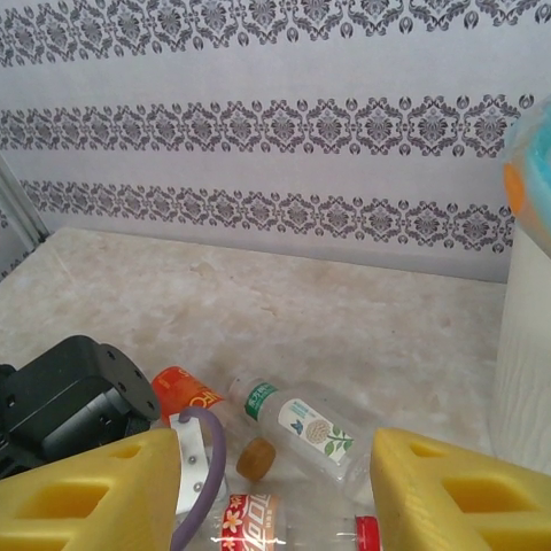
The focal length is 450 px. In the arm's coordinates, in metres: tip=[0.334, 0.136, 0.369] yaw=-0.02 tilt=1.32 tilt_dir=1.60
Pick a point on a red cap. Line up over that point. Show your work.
Red cap: pixel (367, 527)
Going straight down, the gripper lands: below the image
Error right in the image ≈ 0.019 m
Error up in the image ≈ 0.100 m
Image right, in the arm's axes = (cos(yaw), sin(yaw)) = (cos(-0.02), sin(-0.02)) = (1.000, -0.020)
Image up, in the arm's axes = (-sin(yaw), cos(yaw)) = (0.020, 1.000)
Move = error right * image right + error up * image up = 0.019 * (1.000, -0.020) + 0.100 * (0.020, 1.000) = (0.021, 0.100) m
Target = tip + move = (0.334, 0.136) + (0.021, 0.100) = (0.355, 0.236) m
Distance to move = sqrt(0.021^2 + 0.100^2) = 0.102 m
Lined up before the move (within 0.02 m)? 0.102 >= 0.02, so no
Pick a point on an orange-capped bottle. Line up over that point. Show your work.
Orange-capped bottle: pixel (178, 390)
Going straight down, the gripper lands: below the image
Error right in the image ≈ -0.156 m
Error up in the image ≈ 0.238 m
Image right, in the arm's axes = (cos(yaw), sin(yaw)) = (cos(-0.02), sin(-0.02)) = (1.000, -0.020)
Image up, in the arm's axes = (-sin(yaw), cos(yaw)) = (0.020, 1.000)
Move = error right * image right + error up * image up = -0.156 * (1.000, -0.020) + 0.238 * (0.020, 1.000) = (-0.151, 0.241) m
Target = tip + move = (0.334, 0.136) + (-0.151, 0.241) = (0.183, 0.377) m
Distance to move = sqrt((-0.151)^2 + 0.241^2) = 0.284 m
Lined up before the move (within 0.02 m)? 0.284 >= 0.02, so no
